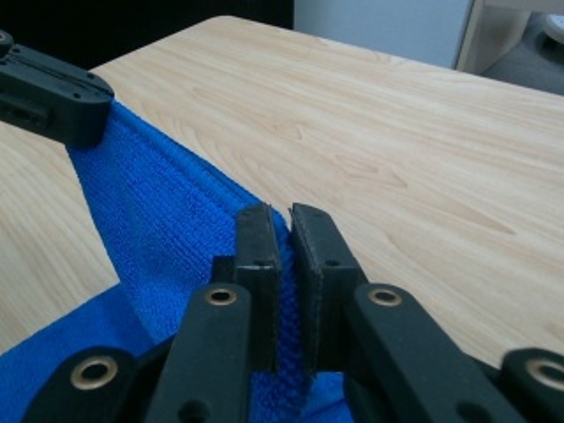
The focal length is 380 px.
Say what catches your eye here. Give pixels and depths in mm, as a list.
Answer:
- towel [164, 219]: 128 mm

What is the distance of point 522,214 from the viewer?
0.863 feet

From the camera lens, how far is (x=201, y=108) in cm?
38.3

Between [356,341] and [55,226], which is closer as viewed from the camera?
[356,341]

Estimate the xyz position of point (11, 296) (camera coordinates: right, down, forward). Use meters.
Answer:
(-0.174, 0.055, 0.230)

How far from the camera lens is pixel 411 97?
37.3 centimetres

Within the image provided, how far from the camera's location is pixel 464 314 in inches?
8.40

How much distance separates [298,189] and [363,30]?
4.907 ft

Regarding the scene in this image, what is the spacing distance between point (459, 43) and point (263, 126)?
1.290m

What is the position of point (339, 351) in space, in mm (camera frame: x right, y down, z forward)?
(11, 27, 76)

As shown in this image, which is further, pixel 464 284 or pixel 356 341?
pixel 464 284

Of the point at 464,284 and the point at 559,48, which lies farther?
the point at 559,48

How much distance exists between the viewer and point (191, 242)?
4.30 inches

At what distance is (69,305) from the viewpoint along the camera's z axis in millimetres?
224

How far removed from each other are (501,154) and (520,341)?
0.158 m

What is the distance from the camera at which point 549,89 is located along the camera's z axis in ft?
4.837

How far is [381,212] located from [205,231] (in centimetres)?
18.5

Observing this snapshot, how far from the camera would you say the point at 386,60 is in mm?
433
